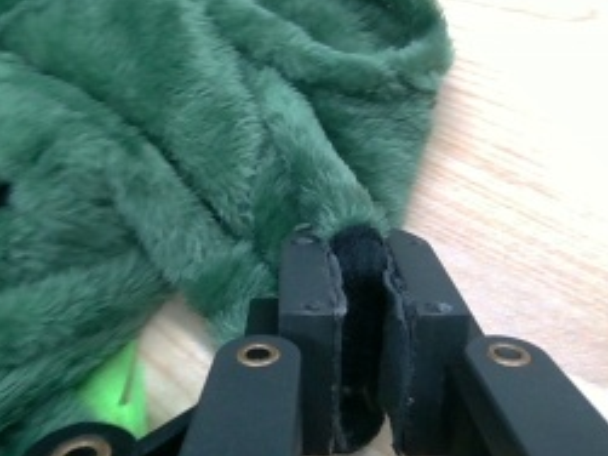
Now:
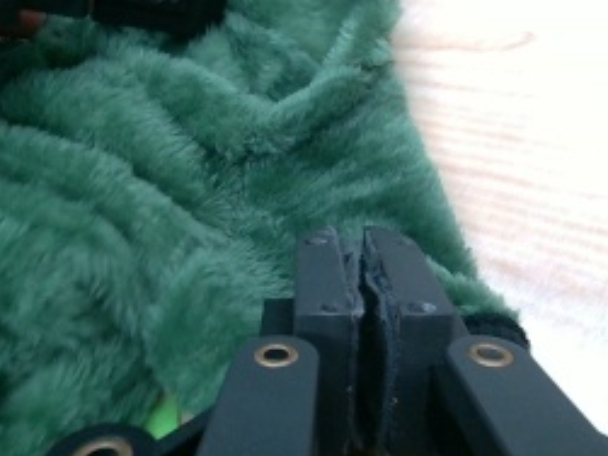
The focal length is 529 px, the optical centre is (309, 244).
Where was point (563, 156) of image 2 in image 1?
out of view
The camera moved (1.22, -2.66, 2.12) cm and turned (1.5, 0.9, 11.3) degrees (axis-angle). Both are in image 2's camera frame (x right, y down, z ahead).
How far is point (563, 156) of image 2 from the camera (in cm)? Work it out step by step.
Same point in image 1: out of view, so can't triangulate
Depth by eye ≈ 12.2 cm
